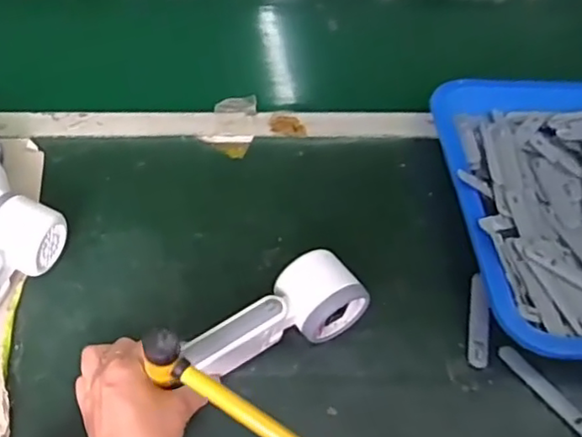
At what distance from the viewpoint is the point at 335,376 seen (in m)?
0.501

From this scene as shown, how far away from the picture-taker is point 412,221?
625 mm

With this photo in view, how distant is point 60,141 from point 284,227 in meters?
0.248

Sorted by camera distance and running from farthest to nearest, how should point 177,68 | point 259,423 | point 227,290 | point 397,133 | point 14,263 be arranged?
1. point 177,68
2. point 397,133
3. point 227,290
4. point 14,263
5. point 259,423

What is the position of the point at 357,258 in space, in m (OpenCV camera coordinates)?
(0.055, 0.039, 0.586)

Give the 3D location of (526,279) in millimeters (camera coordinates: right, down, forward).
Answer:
(185, 53, 560)

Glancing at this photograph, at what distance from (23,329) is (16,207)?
0.101 metres

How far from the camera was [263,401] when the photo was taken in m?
0.480

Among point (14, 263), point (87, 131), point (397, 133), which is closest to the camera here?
point (14, 263)

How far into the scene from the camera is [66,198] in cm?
57.2

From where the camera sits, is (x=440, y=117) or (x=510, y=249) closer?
(x=510, y=249)

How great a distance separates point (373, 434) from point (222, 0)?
0.834 metres

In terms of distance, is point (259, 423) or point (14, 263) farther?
point (14, 263)

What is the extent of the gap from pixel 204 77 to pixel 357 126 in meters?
0.452

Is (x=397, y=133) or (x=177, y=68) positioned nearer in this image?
(x=397, y=133)

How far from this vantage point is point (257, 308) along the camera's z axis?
473 millimetres

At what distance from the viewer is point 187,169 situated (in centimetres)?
61.9

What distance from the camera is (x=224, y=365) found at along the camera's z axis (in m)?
0.469

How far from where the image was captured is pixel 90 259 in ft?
1.749

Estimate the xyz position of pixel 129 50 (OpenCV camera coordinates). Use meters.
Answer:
(-0.273, -0.277, 1.033)

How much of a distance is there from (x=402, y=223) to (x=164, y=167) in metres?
0.234

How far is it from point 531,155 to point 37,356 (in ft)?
1.678

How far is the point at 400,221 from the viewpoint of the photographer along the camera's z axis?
0.624m
